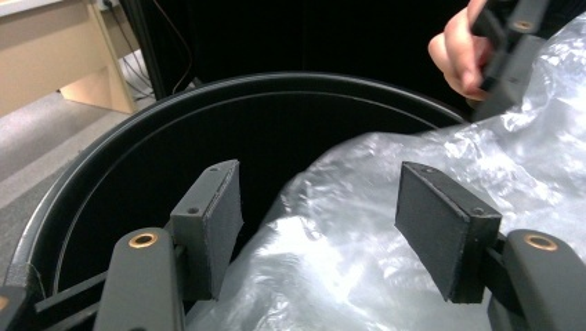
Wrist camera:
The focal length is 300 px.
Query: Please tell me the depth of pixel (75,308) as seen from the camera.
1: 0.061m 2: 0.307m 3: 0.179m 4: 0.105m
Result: 1
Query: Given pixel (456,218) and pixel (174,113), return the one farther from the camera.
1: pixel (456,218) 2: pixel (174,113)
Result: 2
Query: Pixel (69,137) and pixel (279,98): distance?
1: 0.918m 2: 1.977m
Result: 2
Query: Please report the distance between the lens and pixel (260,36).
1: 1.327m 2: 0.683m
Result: 1
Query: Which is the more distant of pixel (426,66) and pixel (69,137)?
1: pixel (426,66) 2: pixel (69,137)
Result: 2
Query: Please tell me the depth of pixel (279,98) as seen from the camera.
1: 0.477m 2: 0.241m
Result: 2
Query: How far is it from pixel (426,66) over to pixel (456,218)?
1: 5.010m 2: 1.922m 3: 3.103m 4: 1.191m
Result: 4
